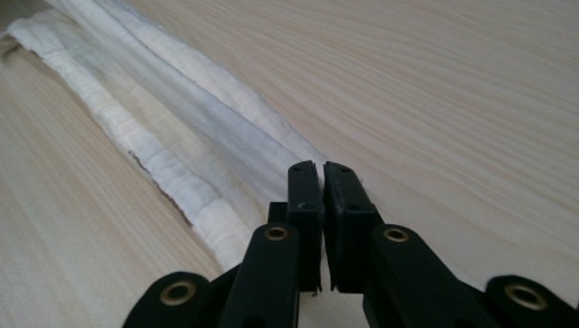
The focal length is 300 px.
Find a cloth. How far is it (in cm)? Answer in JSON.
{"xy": [186, 119], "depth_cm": 17.7}
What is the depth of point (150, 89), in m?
0.19
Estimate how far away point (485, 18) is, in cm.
24.4
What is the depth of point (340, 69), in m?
0.21
